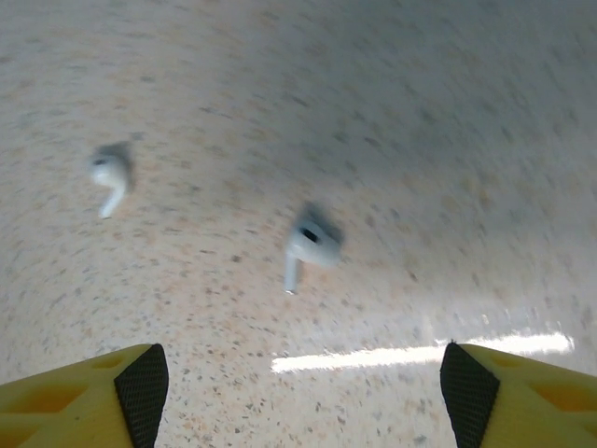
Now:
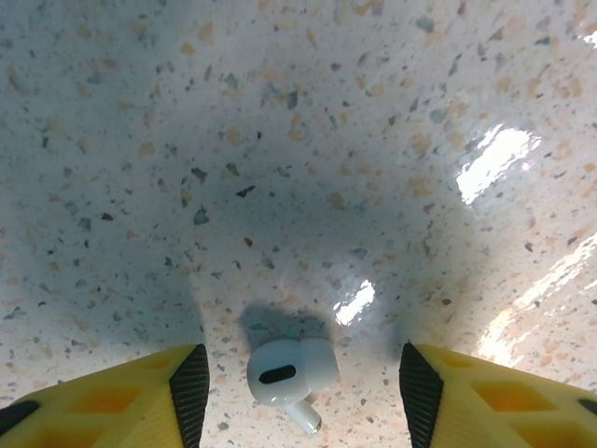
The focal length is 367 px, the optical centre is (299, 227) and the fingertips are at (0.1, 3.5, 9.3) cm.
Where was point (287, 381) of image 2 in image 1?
[309, 242]
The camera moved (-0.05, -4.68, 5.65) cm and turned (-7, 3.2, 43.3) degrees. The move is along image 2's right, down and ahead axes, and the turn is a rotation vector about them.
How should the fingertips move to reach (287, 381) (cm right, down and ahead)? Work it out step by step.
Match in image 1: (309, 242)
Lens distortion: small
Without the rotation = (309, 242) rotated by (7, -3.2, -43.3) degrees = (282, 198)
Disparity in y = 198 − 381 = -183 px
Pixels from centre = 198 − 227 = -29 px
Depth = (focal length × move down − pixels from centre × move ahead) / disparity = (367 × (-4.68) − (-29) × 5.65) / (-183) = (-1717.56 − (-163.85)) / (-183) = -1553.71 / (-183) = 8.5 cm
Right of the camera = (x − centre x) × depth / focal length = (287 − 299) × 8.5 / 367 = -0.3 cm
Down from the camera = (y − centre y) × depth / focal length = (381 − 227) × 8.5 / 367 = 3.6 cm
From the fingertips = (right, down, depth) − fingertips = (-0.3, 3.6, 8.5) − (0.1, 3.5, 9.3) = (-0.4, 0.1, -0.8) cm
Between the fingers? yes
